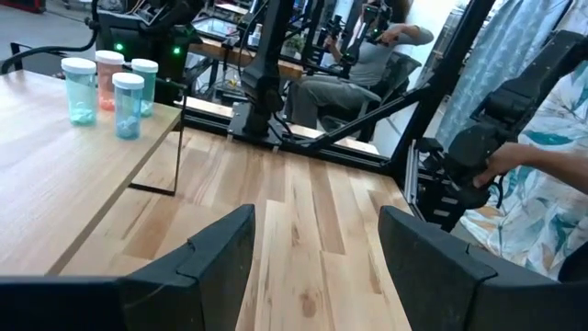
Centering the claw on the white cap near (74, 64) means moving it 21.8 centimeters left and 5.2 centimeters up.
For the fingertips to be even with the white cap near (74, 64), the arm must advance 19.5 centimeters.
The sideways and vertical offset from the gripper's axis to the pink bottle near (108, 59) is 21.0 centimeters left and 5.7 centimeters up.
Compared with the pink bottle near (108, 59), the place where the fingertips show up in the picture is lower.
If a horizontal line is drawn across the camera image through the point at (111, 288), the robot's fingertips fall above it.
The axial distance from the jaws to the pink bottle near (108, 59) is 23.7 centimeters.
